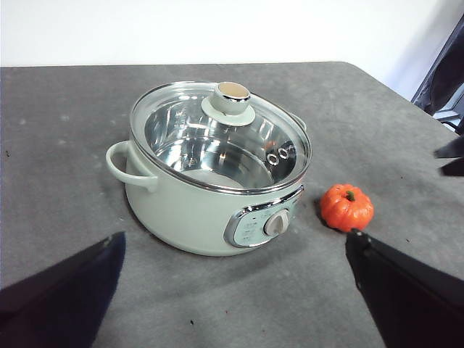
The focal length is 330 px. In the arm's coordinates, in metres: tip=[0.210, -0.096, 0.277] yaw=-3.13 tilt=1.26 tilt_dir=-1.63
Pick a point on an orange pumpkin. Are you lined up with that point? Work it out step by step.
Orange pumpkin: at (346, 209)
Going straight down, the gripper lands: below the picture
Gap right in the picture ≈ 0.218 m
Gap up in the picture ≈ 0.275 m
Picture right, in the arm's axes = (cos(yaw), sin(yaw)) = (cos(-3.13), sin(-3.13)) = (-1.000, -0.012)
Picture up, in the arm's axes = (-sin(yaw), cos(yaw)) = (0.012, -1.000)
Move = gap right · picture right + gap up · picture up = 0.218 · (-1.000, -0.012) + 0.275 · (0.012, -1.000) = (-0.215, -0.278) m
Goal = tip + move = (0.210, -0.096) + (-0.215, -0.278) = (-0.005, -0.374) m
Distance to move = √((-0.215)² + (-0.278)²) = 0.351 m
Lined up (within 0.02 m)? 0.351 ≥ 0.02, so no
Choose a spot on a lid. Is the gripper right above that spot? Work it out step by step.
Lid: at (229, 119)
Going straight down, the gripper lands: below the picture
Gap right in the picture ≈ 0.010 m
Gap up in the picture ≈ 0.268 m
Picture right, in the arm's axes = (cos(yaw), sin(yaw)) = (cos(-3.13), sin(-3.13)) = (-1.000, -0.012)
Picture up, in the arm's axes = (-sin(yaw), cos(yaw)) = (0.012, -1.000)
Move = gap right · picture right + gap up · picture up = 0.010 · (-1.000, -0.012) + 0.268 · (0.012, -1.000) = (-0.007, -0.268) m
Goal = tip + move = (0.210, -0.096) + (-0.007, -0.268) = (0.203, -0.364) m
Distance to move = √((-0.007)² + (-0.268)²) = 0.268 m
Lined up (within 0.02 m)? 0.268 ≥ 0.02, so no
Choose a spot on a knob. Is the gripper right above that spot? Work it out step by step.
Knob: at (276, 225)
Going straight down, the gripper lands: below the picture
Gap right in the picture ≈ 0.086 m
Gap up in the picture ≈ 0.185 m
Picture right, in the arm's axes = (cos(yaw), sin(yaw)) = (cos(-3.13), sin(-3.13)) = (-1.000, -0.012)
Picture up, in the arm's axes = (-sin(yaw), cos(yaw)) = (0.012, -1.000)
Move = gap right · picture right + gap up · picture up = 0.086 · (-1.000, -0.012) + 0.185 · (0.012, -1.000) = (-0.084, -0.186) m
Goal = tip + move = (0.210, -0.096) + (-0.084, -0.186) = (0.126, -0.282) m
Distance to move = √((-0.084)² + (-0.186)²) = 0.204 m
Lined up (within 0.02 m)? 0.204 ≥ 0.02, so no
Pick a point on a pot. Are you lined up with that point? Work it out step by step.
Pot: at (218, 157)
Going straight down, the gripper lands: below the picture
Gap right in the picture ≈ 0.014 m
Gap up in the picture ≈ 0.359 m
Picture right, in the arm's axes = (cos(yaw), sin(yaw)) = (cos(-3.13), sin(-3.13)) = (-1.000, -0.012)
Picture up, in the arm's axes = (-sin(yaw), cos(yaw)) = (0.012, -1.000)
Move = gap right · picture right + gap up · picture up = 0.014 · (-1.000, -0.012) + 0.359 · (0.012, -1.000) = (-0.010, -0.359) m
Goal = tip + move = (0.210, -0.096) + (-0.010, -0.359) = (0.200, -0.455) m
Distance to move = √((-0.010)² + (-0.359)²) = 0.359 m
Lined up (within 0.02 m)? 0.359 ≥ 0.02, so no
